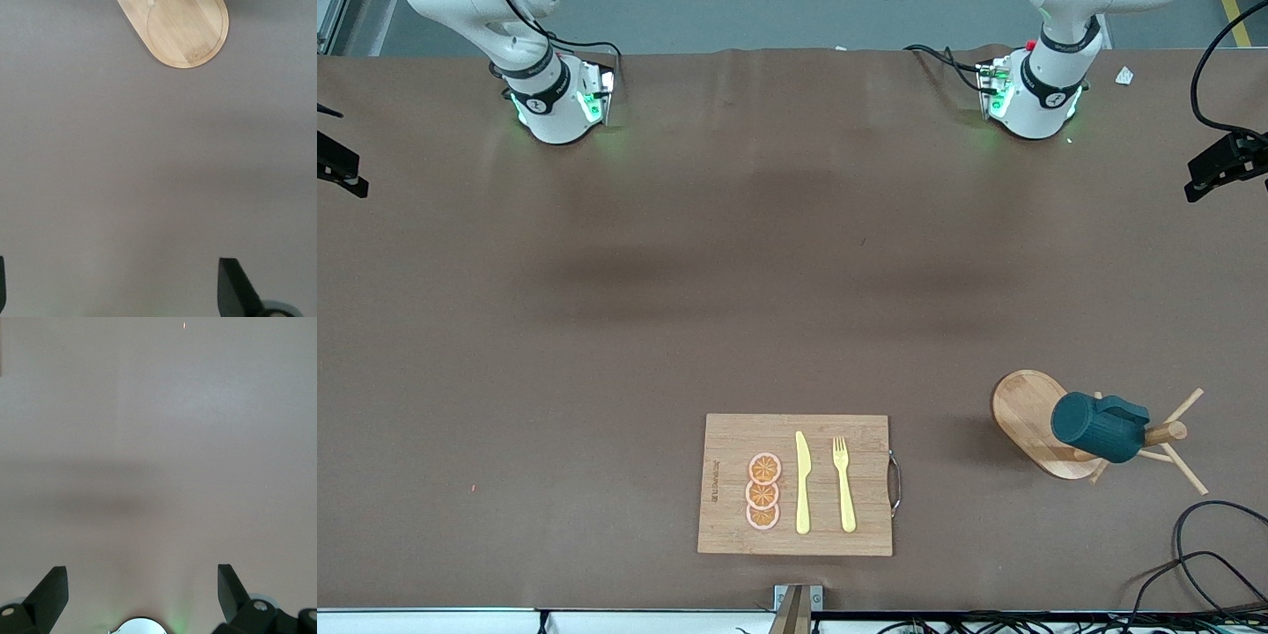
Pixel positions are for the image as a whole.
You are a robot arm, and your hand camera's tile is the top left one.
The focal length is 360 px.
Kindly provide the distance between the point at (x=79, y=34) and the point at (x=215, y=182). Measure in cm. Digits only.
34.2
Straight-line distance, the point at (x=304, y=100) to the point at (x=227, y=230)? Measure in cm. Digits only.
26.2
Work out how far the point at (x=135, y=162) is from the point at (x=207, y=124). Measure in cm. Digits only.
14.0
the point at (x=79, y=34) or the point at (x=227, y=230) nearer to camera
point at (x=79, y=34)
